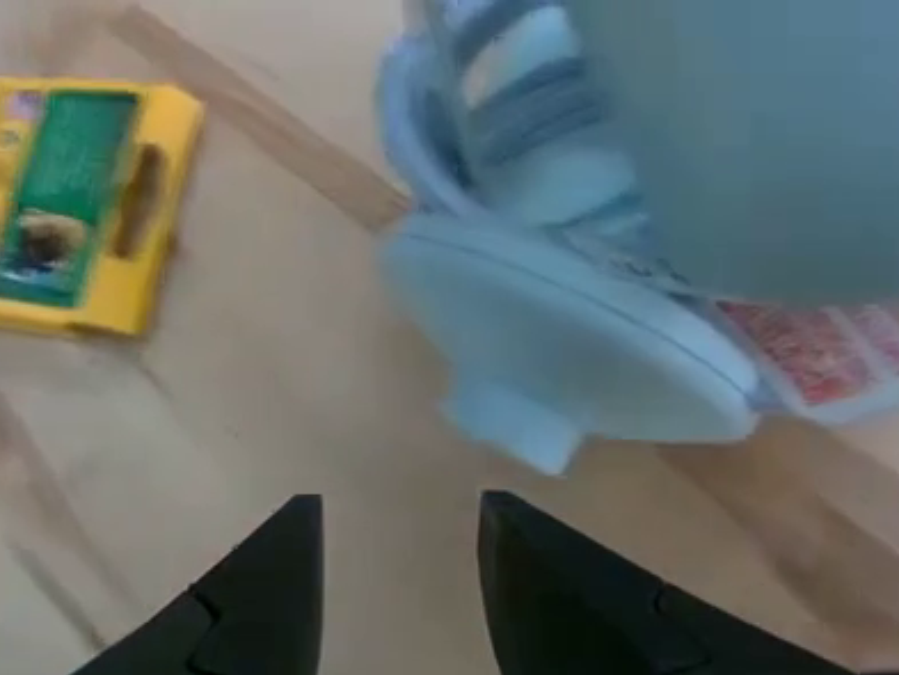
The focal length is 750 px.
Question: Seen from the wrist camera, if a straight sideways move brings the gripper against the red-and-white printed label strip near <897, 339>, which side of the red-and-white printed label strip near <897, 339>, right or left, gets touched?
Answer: left

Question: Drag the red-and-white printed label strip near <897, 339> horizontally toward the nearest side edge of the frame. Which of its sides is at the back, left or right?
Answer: left

